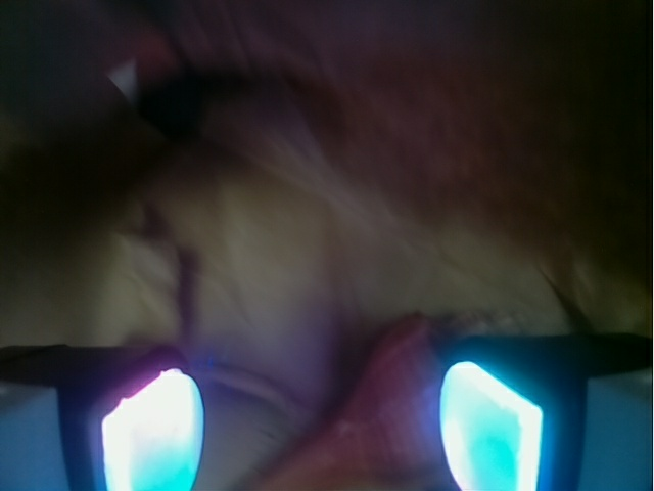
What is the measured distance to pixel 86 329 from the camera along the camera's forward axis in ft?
0.252

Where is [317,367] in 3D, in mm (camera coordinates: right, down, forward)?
(2, 28, 81)

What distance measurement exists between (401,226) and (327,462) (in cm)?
6.2

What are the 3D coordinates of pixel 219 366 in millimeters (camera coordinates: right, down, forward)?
(-21, 27, 78)

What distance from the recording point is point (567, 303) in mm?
95

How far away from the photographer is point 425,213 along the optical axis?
0.092m

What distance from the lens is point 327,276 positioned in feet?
0.285

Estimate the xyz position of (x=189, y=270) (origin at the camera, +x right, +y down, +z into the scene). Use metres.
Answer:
(-0.029, 0.005, 0.080)

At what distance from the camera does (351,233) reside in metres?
0.090

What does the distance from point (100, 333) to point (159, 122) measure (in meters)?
0.056

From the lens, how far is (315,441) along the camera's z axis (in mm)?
78

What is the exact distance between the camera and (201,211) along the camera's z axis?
0.272 feet

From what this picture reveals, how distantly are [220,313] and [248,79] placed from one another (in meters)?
0.061

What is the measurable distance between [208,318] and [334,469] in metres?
0.046

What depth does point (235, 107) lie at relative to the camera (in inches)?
3.51

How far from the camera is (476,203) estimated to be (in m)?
0.092

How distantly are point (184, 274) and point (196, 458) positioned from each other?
42 mm

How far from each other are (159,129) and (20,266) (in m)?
0.048
